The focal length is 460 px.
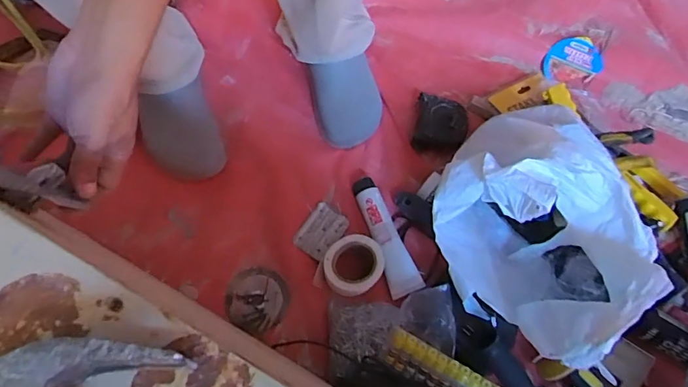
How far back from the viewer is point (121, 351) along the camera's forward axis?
199 millimetres

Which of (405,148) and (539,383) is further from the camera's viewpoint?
(405,148)

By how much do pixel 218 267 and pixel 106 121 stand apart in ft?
1.120

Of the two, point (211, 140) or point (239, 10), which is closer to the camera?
point (211, 140)

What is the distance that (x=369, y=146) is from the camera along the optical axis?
72.4 centimetres

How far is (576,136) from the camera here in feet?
1.916

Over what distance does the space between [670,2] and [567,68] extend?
0.237 metres

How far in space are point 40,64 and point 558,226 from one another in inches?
30.39

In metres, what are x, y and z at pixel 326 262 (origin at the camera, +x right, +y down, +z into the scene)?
(-0.024, 0.093, 0.623)

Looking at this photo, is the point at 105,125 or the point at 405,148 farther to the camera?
the point at 405,148

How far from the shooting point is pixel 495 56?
772 mm

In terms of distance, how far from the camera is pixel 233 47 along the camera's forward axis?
0.747 metres

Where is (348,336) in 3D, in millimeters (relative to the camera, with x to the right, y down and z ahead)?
(5, 185, 595)

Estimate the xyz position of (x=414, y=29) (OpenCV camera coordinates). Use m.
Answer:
(0.121, -0.279, 0.787)

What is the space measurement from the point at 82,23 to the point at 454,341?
1.632 ft

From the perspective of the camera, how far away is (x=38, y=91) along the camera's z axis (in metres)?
0.682

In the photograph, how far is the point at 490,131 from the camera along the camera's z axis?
1.990ft

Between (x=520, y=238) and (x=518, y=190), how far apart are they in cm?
15.1

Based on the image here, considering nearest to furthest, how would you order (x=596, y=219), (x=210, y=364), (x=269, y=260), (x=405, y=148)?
(x=210, y=364)
(x=596, y=219)
(x=269, y=260)
(x=405, y=148)

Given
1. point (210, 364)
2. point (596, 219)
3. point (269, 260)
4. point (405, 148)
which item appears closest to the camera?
point (210, 364)

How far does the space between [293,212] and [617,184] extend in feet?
1.351

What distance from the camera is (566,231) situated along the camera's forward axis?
0.568 metres

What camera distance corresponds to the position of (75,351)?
0.200 meters
